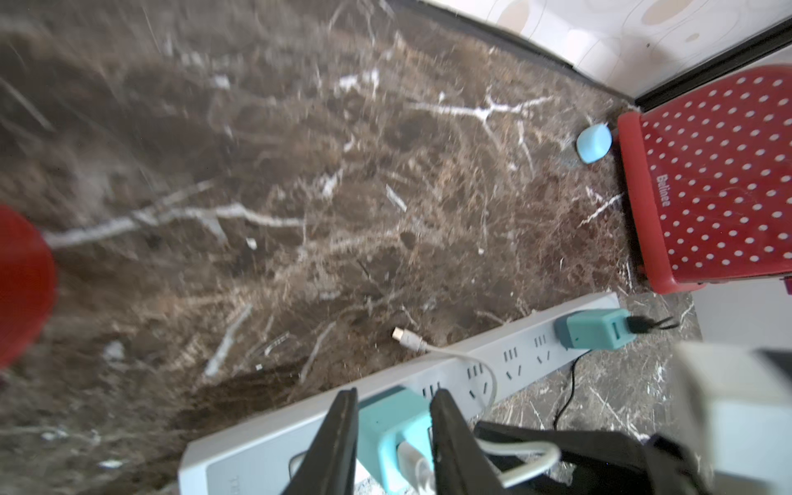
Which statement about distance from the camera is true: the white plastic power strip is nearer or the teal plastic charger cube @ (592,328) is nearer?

the white plastic power strip is nearer

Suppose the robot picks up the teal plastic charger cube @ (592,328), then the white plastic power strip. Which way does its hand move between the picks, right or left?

left

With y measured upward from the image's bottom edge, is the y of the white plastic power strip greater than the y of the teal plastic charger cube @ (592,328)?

no

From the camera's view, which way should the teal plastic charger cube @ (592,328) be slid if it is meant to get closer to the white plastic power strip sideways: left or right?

left

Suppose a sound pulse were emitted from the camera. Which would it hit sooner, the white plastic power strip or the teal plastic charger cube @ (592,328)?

the white plastic power strip

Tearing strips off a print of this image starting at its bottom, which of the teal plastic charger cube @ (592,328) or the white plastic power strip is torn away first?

the white plastic power strip

